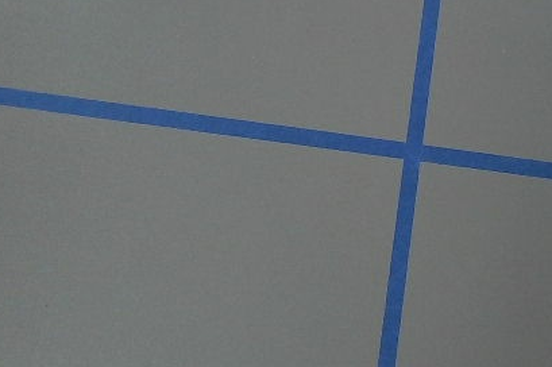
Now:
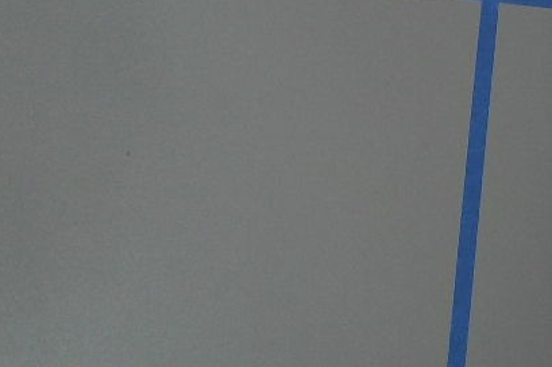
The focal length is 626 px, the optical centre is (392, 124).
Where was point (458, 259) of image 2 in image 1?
out of view
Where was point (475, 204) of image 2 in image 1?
[393, 358]
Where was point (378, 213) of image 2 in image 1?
out of view
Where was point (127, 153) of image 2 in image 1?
[47, 302]
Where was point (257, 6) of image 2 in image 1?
[185, 158]
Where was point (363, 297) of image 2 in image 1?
out of view
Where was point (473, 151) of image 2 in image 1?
[392, 305]
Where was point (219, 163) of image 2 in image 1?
[139, 314]
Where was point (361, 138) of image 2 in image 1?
[281, 290]
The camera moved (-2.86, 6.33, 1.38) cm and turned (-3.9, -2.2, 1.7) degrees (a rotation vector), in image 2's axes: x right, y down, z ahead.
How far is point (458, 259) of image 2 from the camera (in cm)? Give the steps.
In image 1: out of view, so can't triangulate
Depth ≈ 34.7 cm
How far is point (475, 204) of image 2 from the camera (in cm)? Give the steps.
In image 1: (393, 358)
Lens distortion: small
Corrected for the turn = (393, 358) rotated by (3.9, 2.2, -1.7) degrees = (423, 310)
Shift in y = 310 − 204 = 106 px
Pixels from centre = 310 − 124 = 186 px
Depth = (focal length × move down − pixels from centre × move ahead) ÷ shift = (626 × 6.33 − 186 × 1.38) ÷ 106 = (3962.58 − 256.68) ÷ 106 = 3705.9 ÷ 106 = 35.0 cm
